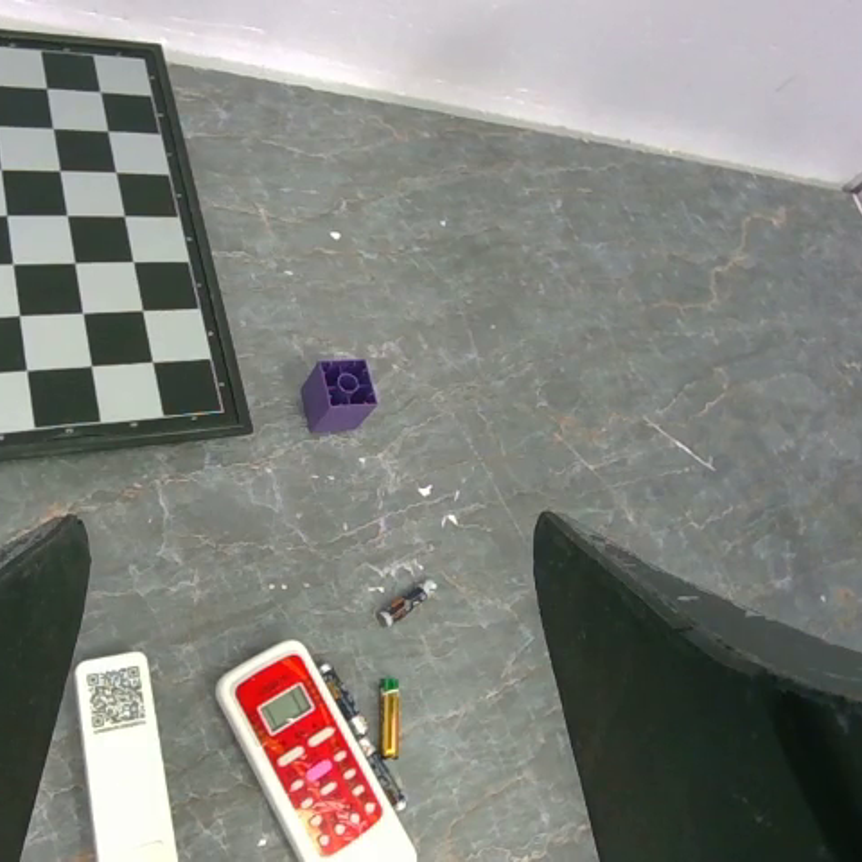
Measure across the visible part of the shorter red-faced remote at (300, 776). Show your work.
Actual size ~ 5.3 cm
Opposite edges: (266, 795), (356, 747)
Size in the image = sqrt((356 - 266)**2 + (795 - 747)**2) = 102 px
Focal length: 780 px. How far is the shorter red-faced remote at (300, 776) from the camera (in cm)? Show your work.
Depth = focal length * actual size / size in the image = 780 * 5.3 / 102 = 40.5 cm
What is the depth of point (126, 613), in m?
0.415
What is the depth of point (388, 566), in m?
0.476
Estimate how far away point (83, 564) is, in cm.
14.2
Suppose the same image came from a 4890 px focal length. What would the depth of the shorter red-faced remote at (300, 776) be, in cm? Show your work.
Depth = focal length * actual size / size in the image = 4890 * 5.3 / 102 = 254.1 cm
